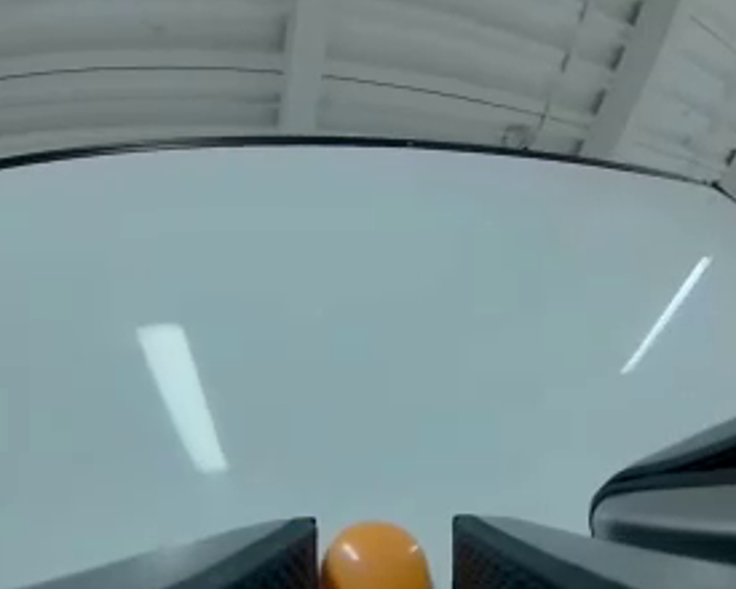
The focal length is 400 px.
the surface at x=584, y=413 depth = 15 centimetres.
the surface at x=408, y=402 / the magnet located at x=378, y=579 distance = 6 centimetres.
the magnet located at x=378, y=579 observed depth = 9 centimetres.
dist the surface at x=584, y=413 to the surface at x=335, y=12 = 146 centimetres.
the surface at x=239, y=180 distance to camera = 26 centimetres.
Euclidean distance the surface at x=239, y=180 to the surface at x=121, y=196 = 8 centimetres.
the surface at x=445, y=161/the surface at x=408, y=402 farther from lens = The surface at x=445, y=161.
